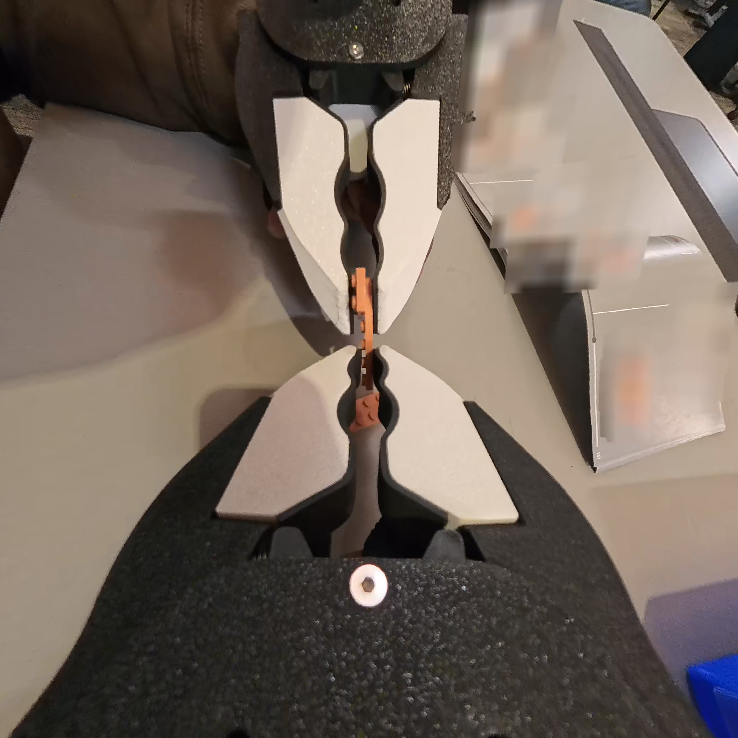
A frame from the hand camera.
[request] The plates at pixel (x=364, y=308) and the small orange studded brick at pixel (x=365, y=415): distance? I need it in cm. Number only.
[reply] 7.6
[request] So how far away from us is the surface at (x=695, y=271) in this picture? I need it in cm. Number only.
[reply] 21.4
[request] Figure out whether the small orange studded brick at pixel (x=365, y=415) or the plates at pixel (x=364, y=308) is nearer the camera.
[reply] plates
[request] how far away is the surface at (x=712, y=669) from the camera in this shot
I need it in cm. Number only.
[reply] 15.8
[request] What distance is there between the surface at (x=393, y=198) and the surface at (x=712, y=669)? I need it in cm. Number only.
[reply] 27.8
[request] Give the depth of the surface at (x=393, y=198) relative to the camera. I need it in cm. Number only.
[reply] 12.4
